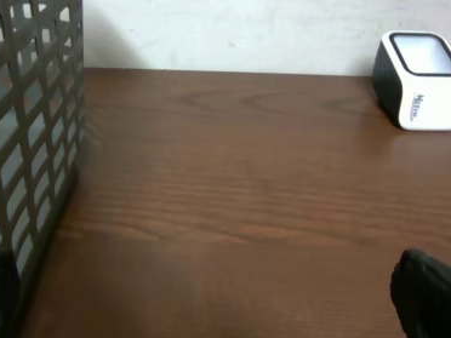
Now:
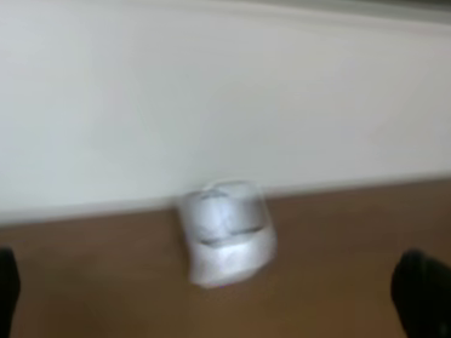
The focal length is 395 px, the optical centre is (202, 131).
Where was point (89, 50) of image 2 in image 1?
out of view
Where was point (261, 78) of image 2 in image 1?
out of view
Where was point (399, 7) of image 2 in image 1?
out of view
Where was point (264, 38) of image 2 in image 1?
out of view
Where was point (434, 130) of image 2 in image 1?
out of view
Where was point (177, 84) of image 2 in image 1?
out of view
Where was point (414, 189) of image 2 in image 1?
out of view
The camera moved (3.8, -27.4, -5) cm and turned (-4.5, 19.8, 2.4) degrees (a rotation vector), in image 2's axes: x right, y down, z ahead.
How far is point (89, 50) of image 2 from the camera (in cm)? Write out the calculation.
Same point in image 1: out of view, so can't triangulate
Depth ≈ 46.9 cm
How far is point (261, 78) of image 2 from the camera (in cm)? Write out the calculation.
Same point in image 1: out of view, so can't triangulate
Depth ≈ 56.9 cm
